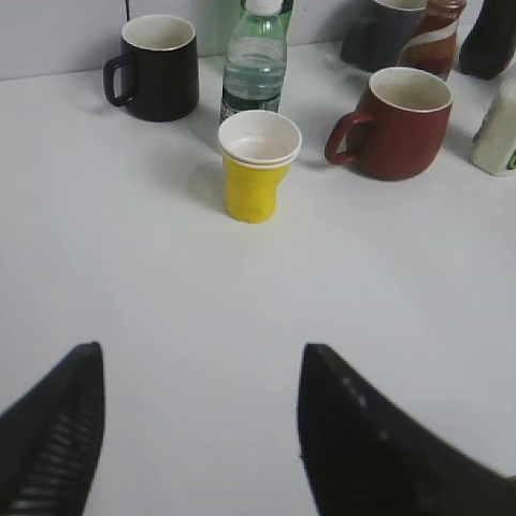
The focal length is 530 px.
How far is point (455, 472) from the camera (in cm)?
7.0
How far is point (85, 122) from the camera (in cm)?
59.9
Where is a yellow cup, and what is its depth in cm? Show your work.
Pixel: (254, 137)
Edges: (260, 111), (260, 221)
Size in pixels = 221 - 111 = 110 px
Physical size ≈ 10.0 cm
Distance from the camera = focal length * physical size / size in pixels = 530 * 10.0 / 110 = 48.2 cm
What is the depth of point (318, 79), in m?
0.673
